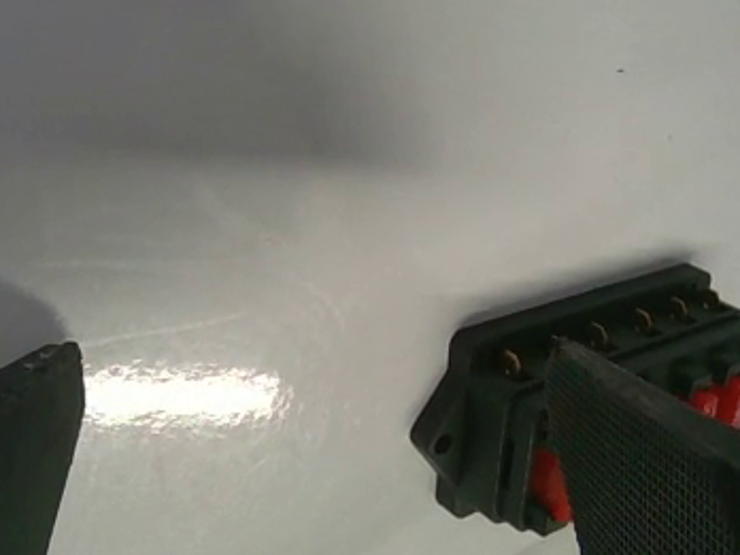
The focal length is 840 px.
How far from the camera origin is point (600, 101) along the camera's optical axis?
0.209 m

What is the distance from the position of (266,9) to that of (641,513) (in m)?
0.102

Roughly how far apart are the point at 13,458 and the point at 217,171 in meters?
0.063

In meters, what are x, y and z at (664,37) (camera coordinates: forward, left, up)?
(0.214, -0.074, 0.061)

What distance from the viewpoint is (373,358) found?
194 mm

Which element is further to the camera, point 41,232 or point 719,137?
point 719,137

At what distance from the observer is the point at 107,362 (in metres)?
0.154

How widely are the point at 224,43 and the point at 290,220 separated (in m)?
0.038

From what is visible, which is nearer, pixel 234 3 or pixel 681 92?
pixel 234 3

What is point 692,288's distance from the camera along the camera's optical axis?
0.247 meters

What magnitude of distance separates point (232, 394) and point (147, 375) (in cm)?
2.1

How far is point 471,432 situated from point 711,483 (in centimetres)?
11.4

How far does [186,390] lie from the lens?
0.548 feet

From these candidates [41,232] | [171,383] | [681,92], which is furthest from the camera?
[681,92]

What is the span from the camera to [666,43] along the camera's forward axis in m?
0.215

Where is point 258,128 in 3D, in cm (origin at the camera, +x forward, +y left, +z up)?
(15.5, 2.1, 2.8)

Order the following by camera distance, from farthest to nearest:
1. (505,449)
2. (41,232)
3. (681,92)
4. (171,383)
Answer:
(681,92) > (505,449) > (171,383) > (41,232)

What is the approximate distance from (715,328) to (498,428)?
76 millimetres

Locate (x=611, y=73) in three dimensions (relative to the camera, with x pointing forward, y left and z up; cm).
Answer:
(20.7, -5.9, 5.0)

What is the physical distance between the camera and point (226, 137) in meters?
0.152

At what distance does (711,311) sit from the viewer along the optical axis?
24.1 cm

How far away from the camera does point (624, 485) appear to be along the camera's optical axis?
120 millimetres

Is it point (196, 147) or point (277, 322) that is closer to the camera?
point (196, 147)
